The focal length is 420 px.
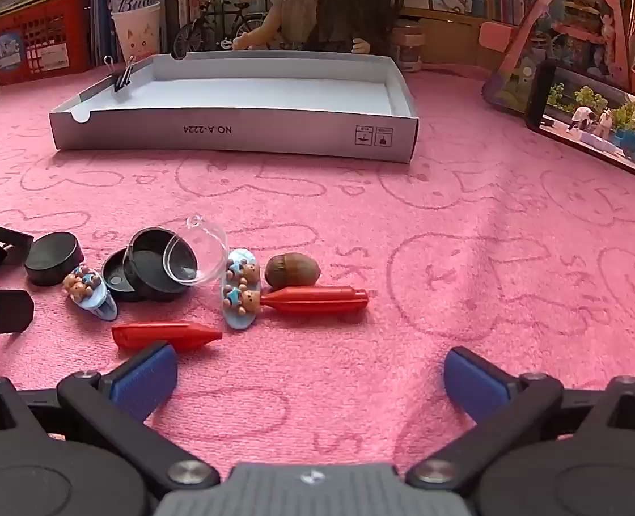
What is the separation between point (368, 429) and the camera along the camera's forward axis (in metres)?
0.14

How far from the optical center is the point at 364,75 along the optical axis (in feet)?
1.54

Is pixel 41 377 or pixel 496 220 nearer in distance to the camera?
pixel 41 377

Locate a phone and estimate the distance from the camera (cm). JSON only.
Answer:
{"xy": [603, 126], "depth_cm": 34.2}

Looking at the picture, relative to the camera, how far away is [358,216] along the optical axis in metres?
0.24

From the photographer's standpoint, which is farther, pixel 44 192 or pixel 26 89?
pixel 26 89

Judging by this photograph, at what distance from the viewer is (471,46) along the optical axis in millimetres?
551

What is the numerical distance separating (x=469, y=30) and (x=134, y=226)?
0.56 metres

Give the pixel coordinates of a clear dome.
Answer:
(200, 251)

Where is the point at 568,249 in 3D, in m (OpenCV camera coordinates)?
(0.154, -0.005, 0.227)

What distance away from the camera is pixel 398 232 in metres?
0.23

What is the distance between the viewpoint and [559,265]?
21.4 centimetres

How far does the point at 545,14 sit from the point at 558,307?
34.6 cm

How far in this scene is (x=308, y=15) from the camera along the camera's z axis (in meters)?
0.49

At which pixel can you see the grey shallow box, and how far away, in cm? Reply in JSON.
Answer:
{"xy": [235, 135], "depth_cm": 29.6}

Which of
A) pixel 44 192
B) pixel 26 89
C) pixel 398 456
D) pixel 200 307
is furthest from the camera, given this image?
pixel 26 89

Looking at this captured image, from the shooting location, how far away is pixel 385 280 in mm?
202

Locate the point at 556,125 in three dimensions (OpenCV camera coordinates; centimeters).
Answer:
(24.9, -13.6, 37.4)

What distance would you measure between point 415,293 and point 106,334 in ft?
0.47

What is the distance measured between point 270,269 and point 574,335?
14.7 centimetres
